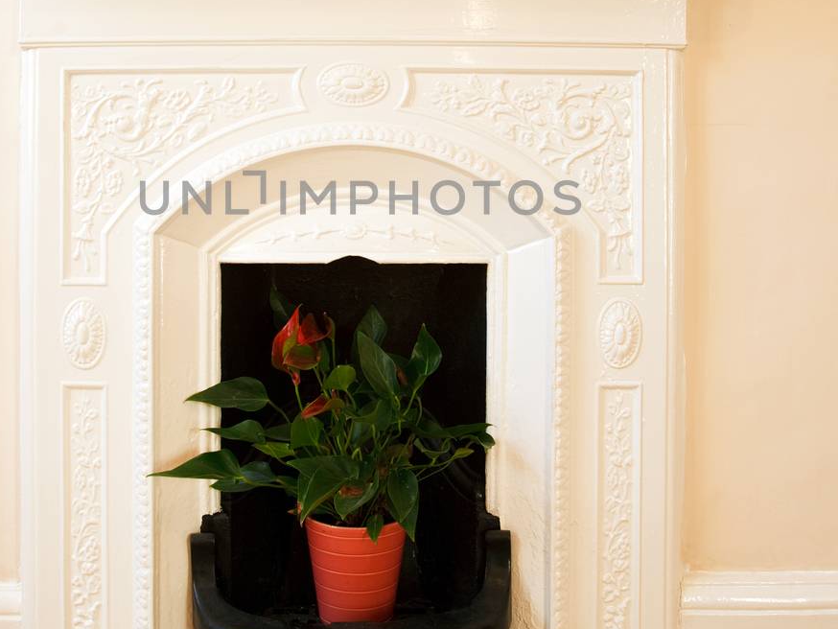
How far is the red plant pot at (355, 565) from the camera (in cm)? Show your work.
Opposite edges: (354, 526), (354, 624)
True size ≈ 16.5 cm
Size in pixels = 624 - 526 = 98 px
Focal length ≈ 880 px
Distance from the camera = focal length * true size / size in pixels = 880 * 16.5 / 98 = 148.2 cm
